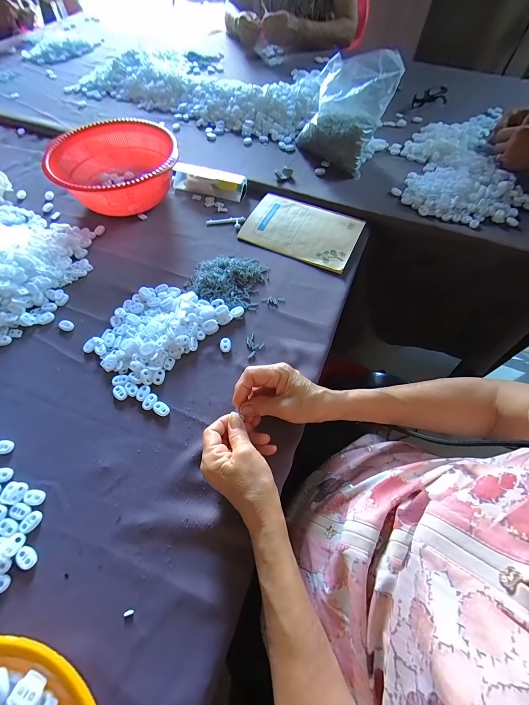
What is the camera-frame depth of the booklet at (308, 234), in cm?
54.8
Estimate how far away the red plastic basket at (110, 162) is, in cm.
57.0
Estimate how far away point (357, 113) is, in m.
0.53
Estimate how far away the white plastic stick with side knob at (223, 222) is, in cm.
56.2
